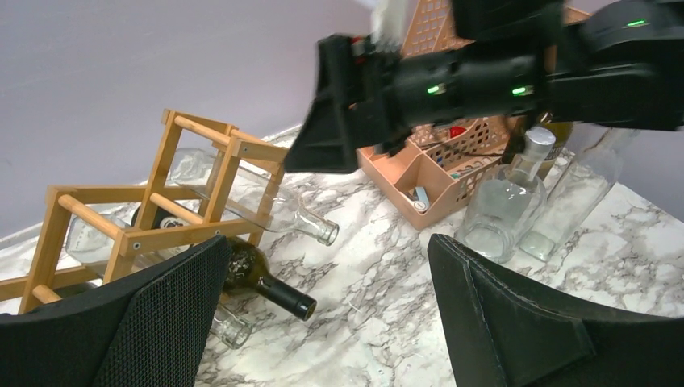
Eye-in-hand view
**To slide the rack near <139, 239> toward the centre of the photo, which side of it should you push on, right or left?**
left

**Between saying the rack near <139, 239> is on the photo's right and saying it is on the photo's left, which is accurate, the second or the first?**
the second

